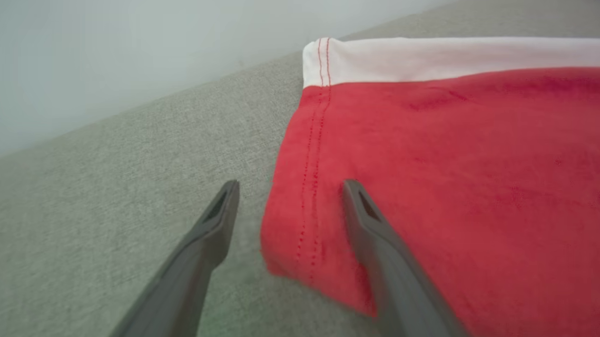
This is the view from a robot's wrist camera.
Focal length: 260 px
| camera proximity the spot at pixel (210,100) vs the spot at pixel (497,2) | The spot at pixel (210,100). |
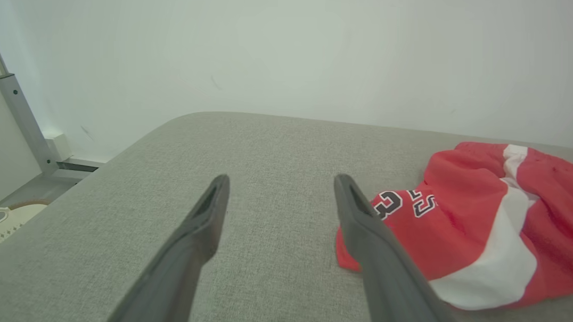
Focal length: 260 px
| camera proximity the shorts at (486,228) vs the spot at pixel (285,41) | The shorts at (486,228). |
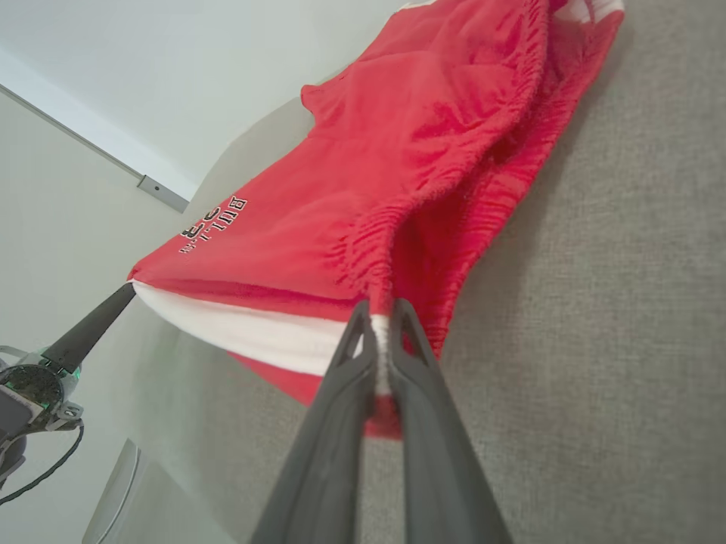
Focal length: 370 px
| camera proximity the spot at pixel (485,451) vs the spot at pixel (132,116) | The spot at pixel (485,451). |
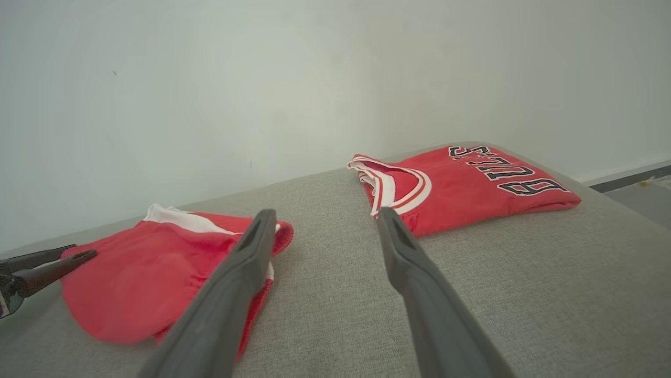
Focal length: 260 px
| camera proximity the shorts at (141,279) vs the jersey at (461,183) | The shorts. |
